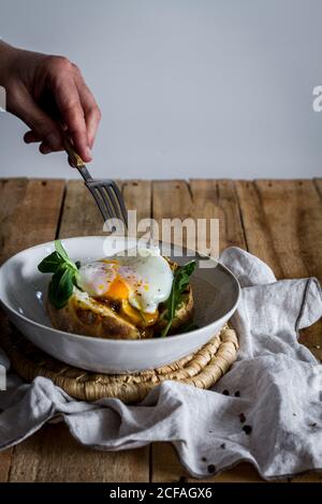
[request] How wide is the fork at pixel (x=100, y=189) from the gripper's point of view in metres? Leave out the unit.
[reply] 0.021
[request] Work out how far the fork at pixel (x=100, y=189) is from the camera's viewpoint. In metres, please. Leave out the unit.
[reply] 1.003
